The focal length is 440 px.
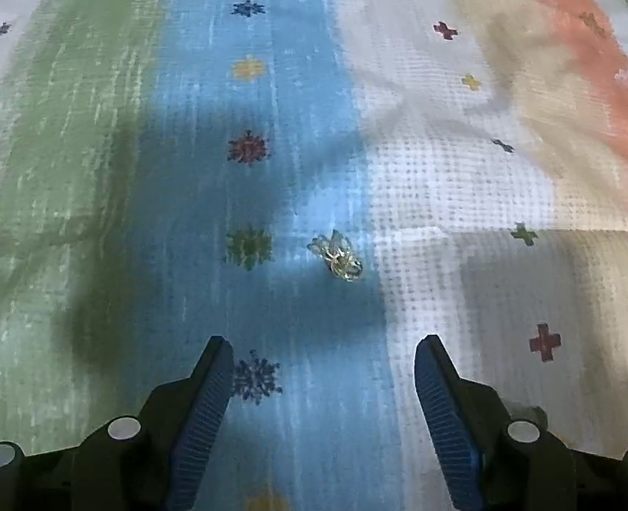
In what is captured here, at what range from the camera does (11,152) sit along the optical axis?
0.649 ft

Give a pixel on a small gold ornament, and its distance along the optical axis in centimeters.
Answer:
[337, 256], 20.0 centimeters

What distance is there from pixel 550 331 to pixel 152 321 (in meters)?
0.192

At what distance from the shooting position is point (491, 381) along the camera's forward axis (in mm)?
187

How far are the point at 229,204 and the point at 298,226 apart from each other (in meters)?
0.035

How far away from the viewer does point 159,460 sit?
0.073m

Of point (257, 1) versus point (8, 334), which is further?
point (257, 1)

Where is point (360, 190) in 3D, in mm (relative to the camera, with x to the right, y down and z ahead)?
(23, -32, 212)

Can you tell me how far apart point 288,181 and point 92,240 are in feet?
0.327

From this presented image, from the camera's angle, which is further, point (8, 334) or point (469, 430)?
point (8, 334)

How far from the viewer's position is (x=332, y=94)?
9.33 inches

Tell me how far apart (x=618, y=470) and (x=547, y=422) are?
134 mm

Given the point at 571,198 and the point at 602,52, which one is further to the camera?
the point at 602,52

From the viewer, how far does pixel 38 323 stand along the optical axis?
0.551ft

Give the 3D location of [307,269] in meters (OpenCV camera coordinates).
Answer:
(-0.003, 0.006, 0.197)

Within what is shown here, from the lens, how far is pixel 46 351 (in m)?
0.164

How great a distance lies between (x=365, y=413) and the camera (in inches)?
6.99

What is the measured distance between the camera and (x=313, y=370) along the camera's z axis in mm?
182
